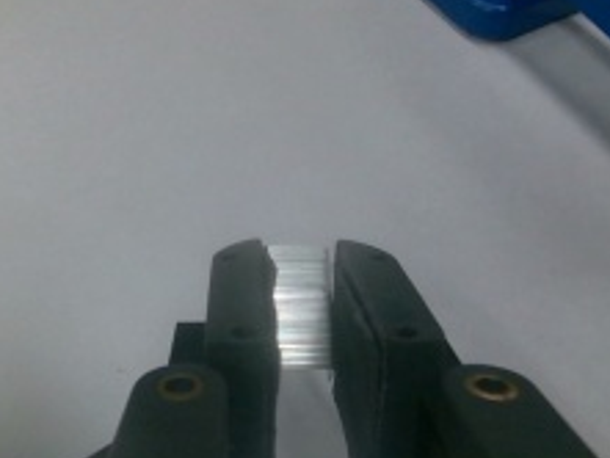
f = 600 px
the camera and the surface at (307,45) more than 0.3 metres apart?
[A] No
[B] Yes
A
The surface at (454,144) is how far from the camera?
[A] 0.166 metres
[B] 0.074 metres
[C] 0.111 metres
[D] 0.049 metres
A
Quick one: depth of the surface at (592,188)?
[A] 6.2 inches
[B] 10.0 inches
A
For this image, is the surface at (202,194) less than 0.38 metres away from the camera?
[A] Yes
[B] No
A
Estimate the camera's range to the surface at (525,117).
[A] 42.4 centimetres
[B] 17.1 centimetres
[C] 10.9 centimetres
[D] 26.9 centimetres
B
